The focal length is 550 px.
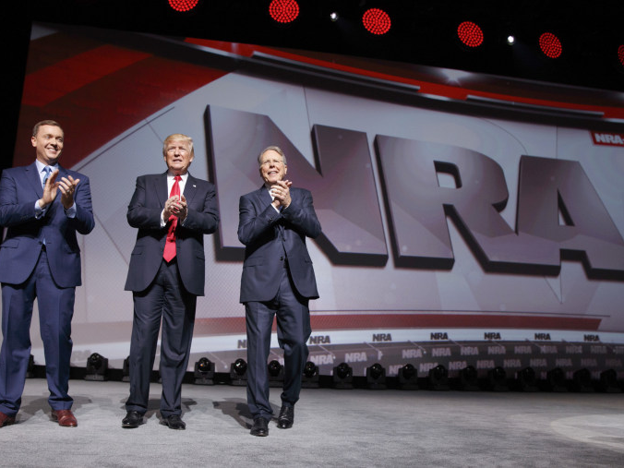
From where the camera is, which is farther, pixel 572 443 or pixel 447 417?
pixel 447 417

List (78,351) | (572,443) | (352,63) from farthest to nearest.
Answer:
(352,63) > (78,351) > (572,443)

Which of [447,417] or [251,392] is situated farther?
[447,417]

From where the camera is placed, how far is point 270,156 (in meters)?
3.03

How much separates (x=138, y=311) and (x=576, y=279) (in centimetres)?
486

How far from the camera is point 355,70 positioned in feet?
18.7

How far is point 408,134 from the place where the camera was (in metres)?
5.86

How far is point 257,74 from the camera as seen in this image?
5.48m

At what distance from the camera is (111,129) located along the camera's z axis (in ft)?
16.8

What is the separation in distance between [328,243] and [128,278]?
2.72m

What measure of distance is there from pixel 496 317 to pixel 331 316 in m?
1.75

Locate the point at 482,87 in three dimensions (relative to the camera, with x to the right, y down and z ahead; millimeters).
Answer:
(1860, -1603, 6030)

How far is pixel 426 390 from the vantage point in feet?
17.6

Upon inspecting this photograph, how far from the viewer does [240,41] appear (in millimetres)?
5507

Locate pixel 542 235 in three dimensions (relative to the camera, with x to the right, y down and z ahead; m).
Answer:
(2.51, 0.02, 6.01)

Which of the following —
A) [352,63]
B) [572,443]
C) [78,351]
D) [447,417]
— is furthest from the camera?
[352,63]

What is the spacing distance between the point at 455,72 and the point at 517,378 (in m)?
3.28

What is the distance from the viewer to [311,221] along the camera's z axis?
302 cm

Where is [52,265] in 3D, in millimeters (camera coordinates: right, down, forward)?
(-1336, 161, 2836)

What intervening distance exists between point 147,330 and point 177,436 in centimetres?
59

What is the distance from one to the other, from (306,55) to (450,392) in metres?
3.61

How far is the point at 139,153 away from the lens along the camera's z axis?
16.9 feet

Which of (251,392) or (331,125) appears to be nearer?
(251,392)
